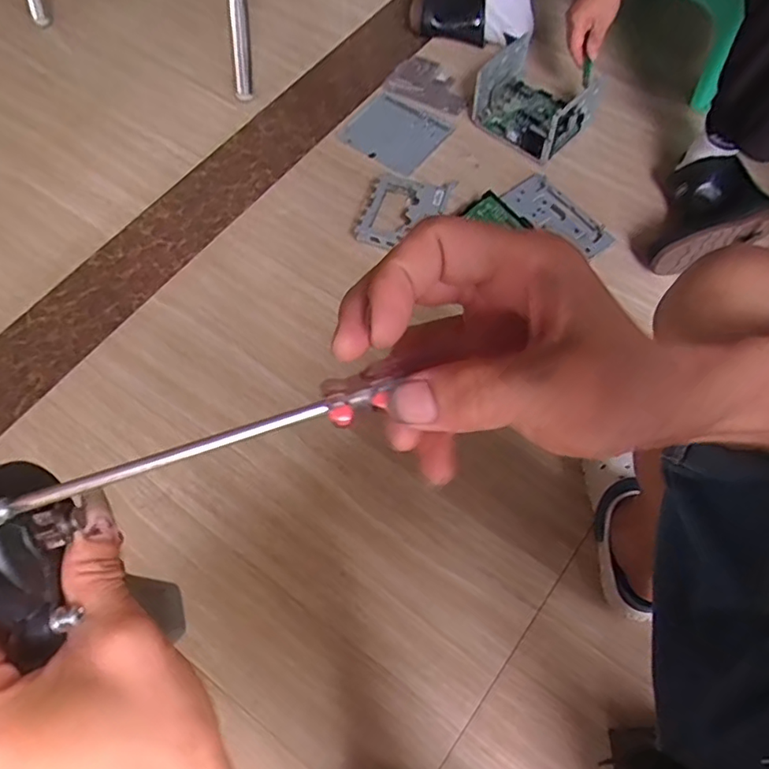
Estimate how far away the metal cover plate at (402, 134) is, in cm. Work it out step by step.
Edge pixels: (358, 112), (430, 155)
Actual size ~ 15.4 cm
Size in the image = sqrt((430 - 358)**2 + (155 - 112)**2) = 84 px
Focal length ~ 560 px
Distance from the camera = focal length * actual size / size in the image = 560 * 15.4 / 84 = 102.7 cm
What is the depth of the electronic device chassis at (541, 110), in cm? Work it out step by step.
Edge pixels: (481, 66), (581, 130)
Actual size ~ 20.4 cm
Size in the image = sqrt((581 - 481)**2 + (130 - 66)**2) = 119 px
Distance from the camera = focal length * actual size / size in the image = 560 * 20.4 / 119 = 96.0 cm
